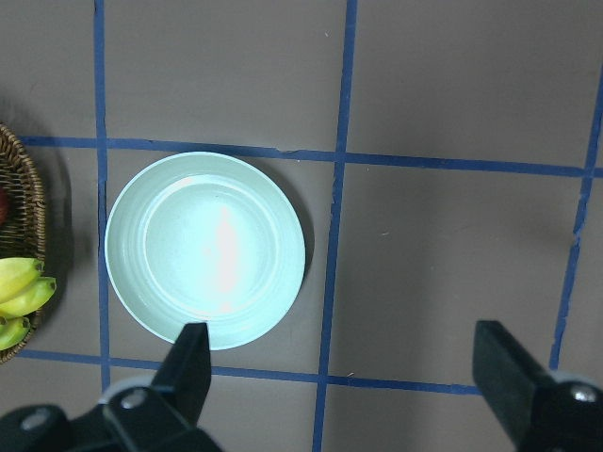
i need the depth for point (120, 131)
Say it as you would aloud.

Forty-three centimetres

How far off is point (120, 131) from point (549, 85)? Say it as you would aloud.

Forty-one centimetres

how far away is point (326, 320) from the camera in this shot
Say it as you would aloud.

Forty-six centimetres

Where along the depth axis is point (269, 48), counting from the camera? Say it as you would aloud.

Forty-one centimetres

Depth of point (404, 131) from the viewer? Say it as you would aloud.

Forty-two centimetres

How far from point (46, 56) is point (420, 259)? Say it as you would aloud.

Forty-two centimetres

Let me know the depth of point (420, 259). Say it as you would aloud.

Forty-four centimetres

